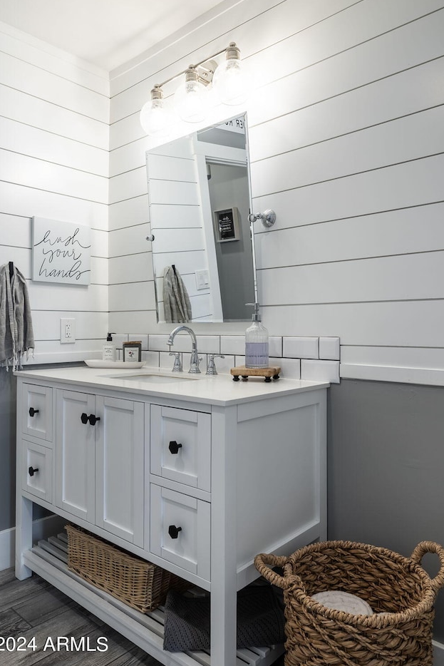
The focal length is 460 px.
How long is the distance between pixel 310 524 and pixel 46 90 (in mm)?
2172

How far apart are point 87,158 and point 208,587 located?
2025 mm

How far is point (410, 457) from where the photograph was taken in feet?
4.59

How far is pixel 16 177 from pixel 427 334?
1.79 metres

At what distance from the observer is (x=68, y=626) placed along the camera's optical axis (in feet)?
5.16

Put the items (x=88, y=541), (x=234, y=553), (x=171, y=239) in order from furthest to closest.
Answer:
(x=171, y=239) → (x=88, y=541) → (x=234, y=553)

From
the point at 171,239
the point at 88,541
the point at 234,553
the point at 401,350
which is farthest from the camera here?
the point at 171,239

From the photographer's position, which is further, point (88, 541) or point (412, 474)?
point (88, 541)

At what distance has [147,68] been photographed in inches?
88.0

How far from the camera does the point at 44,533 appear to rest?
2.13 m

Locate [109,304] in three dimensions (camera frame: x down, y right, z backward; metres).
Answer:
(-0.15, -0.60, -2.46)

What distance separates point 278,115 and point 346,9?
378 mm

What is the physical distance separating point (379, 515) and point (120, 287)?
5.26 feet

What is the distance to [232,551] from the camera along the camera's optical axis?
3.88 ft

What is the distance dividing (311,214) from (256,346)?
0.50m

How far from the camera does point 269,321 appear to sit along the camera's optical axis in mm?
1759

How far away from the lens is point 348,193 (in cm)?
153

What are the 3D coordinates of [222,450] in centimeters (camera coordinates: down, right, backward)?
(29, 0, -117)

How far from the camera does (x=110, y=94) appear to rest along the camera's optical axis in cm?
244

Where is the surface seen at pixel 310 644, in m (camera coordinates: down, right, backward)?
(0.74, 0.21, -1.10)

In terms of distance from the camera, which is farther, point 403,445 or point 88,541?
point 88,541

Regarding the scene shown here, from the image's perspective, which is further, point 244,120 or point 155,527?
point 244,120

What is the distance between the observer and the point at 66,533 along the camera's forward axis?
6.93ft
